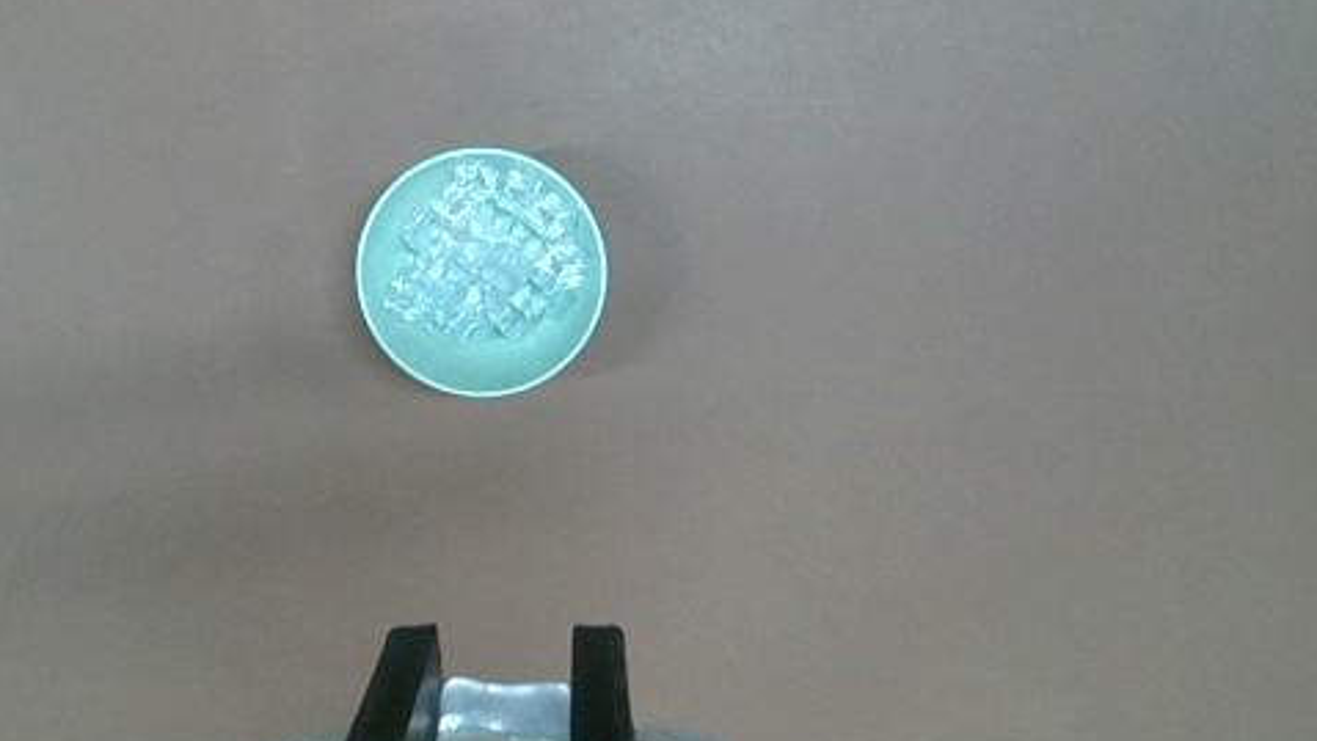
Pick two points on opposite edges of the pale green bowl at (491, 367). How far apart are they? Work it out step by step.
Real size: about 13.9 cm
Edge pixels: (356, 274), (607, 274)
Size in the image = 607 - 356 = 251 px
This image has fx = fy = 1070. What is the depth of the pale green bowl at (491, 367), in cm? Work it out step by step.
Depth = focal length * real size / size in the image = 1070 * 13.9 / 251 = 59.3 cm
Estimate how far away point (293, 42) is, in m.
0.61
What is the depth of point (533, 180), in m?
0.59
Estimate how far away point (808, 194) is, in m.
0.62
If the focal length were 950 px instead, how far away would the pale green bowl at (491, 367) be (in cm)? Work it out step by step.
Depth = focal length * real size / size in the image = 950 * 13.9 / 251 = 52.6 cm
